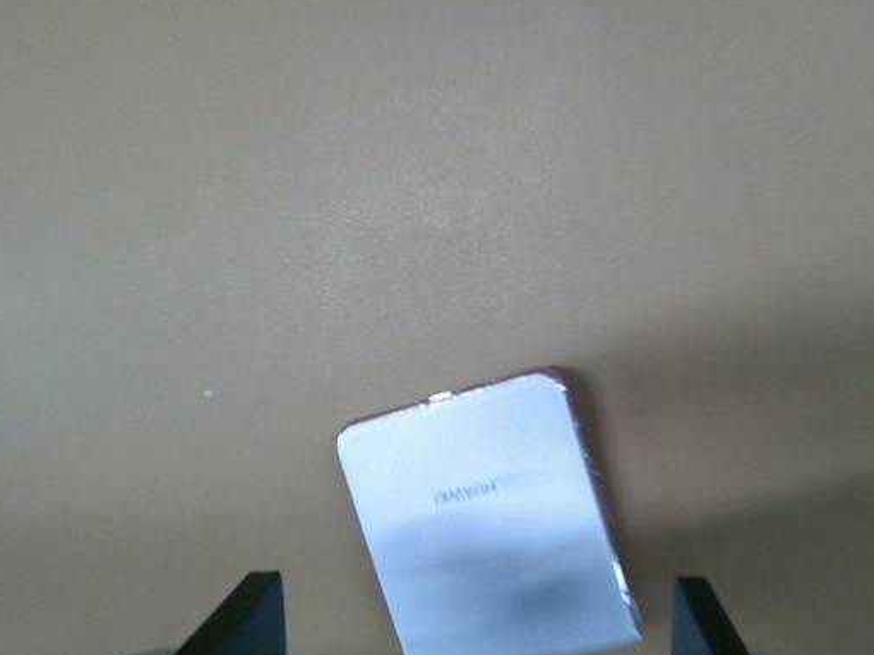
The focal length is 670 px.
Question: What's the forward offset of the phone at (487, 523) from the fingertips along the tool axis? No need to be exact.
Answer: 3 centimetres

